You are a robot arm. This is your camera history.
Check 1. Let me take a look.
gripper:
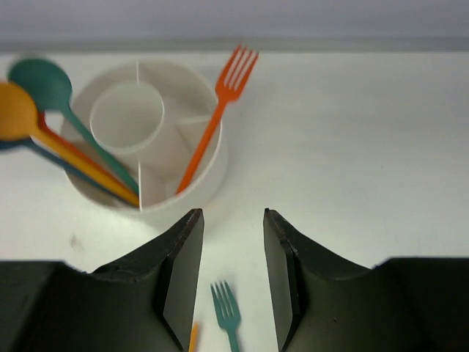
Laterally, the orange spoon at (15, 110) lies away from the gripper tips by seventeen centimetres left.
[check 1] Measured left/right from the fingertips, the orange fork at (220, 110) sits one centimetre left.
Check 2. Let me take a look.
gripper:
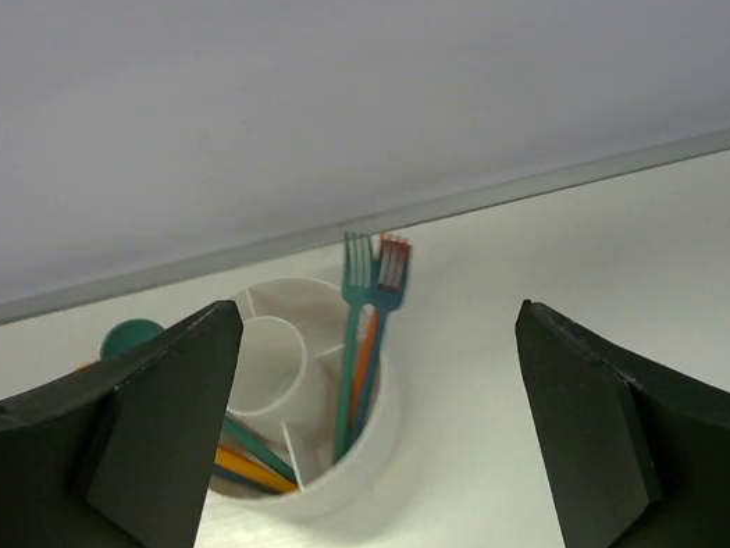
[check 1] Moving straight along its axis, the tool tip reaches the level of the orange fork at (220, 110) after twelve centimetres.
